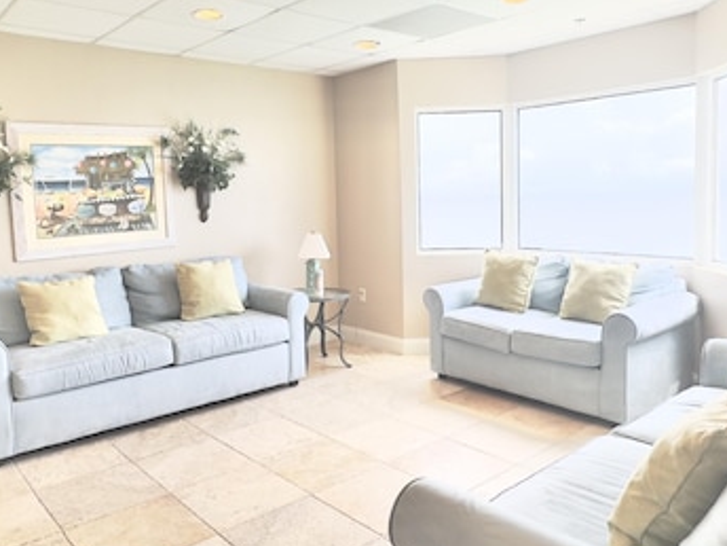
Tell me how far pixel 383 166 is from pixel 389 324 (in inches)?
56.6

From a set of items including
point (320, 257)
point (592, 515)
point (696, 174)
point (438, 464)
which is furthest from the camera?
point (320, 257)

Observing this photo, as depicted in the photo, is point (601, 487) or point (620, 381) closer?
point (601, 487)

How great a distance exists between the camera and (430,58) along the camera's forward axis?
4967mm

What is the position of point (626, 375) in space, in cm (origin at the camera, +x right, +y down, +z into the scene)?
(151, 58, 348)

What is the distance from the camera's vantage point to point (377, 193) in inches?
210

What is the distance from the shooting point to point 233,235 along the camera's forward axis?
504 cm

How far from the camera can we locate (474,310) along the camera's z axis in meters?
4.49

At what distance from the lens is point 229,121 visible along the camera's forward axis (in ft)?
16.0

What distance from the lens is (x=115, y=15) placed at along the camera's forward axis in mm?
3460

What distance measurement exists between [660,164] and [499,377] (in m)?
1.97

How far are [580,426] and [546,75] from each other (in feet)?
9.10

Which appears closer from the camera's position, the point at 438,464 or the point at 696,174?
the point at 438,464

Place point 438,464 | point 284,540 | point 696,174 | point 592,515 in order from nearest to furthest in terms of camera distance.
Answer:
point 592,515, point 284,540, point 438,464, point 696,174

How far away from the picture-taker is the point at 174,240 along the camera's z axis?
15.4 ft

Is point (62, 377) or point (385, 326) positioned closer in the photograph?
point (62, 377)

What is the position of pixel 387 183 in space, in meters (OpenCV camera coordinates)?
(0.21, -0.81, 5.23)

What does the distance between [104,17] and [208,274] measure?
1851 mm

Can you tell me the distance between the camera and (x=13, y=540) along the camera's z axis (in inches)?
101

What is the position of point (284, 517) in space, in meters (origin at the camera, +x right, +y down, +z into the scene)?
(-0.36, 1.08, 2.70)

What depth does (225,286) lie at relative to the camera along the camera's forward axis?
4.42 meters

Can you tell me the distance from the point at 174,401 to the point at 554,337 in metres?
2.43

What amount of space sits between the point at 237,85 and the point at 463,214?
2286mm
